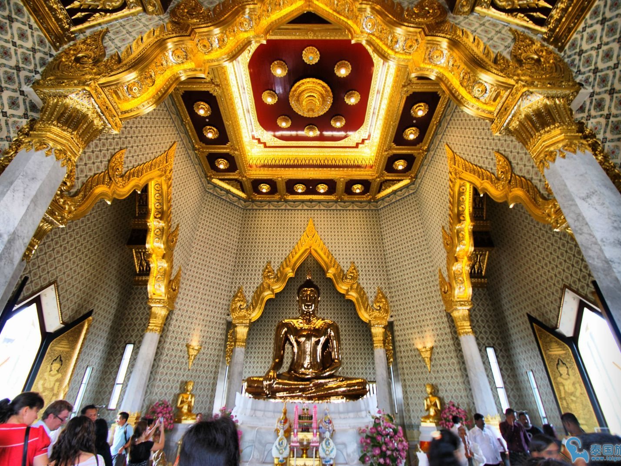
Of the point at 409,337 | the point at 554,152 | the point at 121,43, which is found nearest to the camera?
the point at 554,152

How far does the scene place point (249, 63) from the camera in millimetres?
7045

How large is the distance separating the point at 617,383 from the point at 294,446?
20.1ft

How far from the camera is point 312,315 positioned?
8.15 m

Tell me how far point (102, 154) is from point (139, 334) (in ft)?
17.3

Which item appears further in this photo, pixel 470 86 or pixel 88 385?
pixel 88 385

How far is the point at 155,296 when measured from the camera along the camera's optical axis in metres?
7.66

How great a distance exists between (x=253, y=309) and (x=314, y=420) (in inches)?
200

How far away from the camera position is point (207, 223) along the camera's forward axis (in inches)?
380

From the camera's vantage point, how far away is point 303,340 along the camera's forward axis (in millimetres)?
7666

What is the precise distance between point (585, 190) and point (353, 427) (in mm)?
4527

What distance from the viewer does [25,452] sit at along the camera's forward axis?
198cm

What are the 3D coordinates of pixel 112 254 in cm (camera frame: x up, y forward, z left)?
(-57, 855, 523)

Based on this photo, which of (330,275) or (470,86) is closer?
(470,86)

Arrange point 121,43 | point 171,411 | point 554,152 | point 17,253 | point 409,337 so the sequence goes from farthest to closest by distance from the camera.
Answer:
point 409,337 → point 171,411 → point 121,43 → point 554,152 → point 17,253

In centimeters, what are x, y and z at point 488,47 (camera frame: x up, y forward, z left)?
(232, 413, -222)

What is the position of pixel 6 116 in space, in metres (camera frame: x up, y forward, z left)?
(1.29, 3.60, 3.39)

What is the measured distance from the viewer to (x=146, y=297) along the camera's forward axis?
8.93 meters

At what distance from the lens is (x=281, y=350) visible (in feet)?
24.8

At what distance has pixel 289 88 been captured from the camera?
7643 millimetres

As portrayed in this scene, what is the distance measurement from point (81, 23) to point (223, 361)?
315 inches

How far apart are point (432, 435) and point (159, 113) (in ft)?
24.2

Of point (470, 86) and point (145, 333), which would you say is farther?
point (145, 333)
